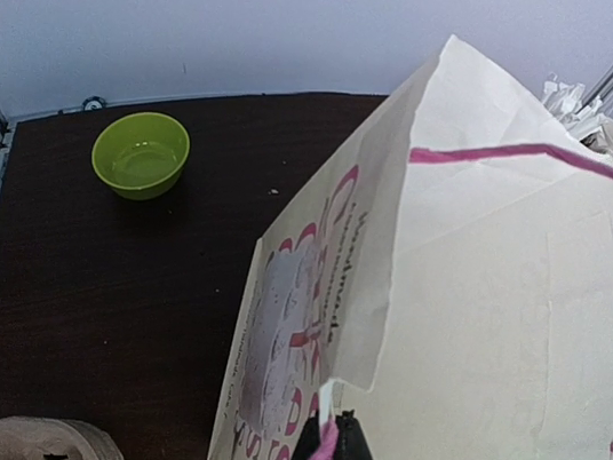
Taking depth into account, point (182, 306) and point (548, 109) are 45.4 cm apart.
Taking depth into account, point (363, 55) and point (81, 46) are 40.3 cm apart.
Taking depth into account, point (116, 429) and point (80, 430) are 10.3 cm apart.
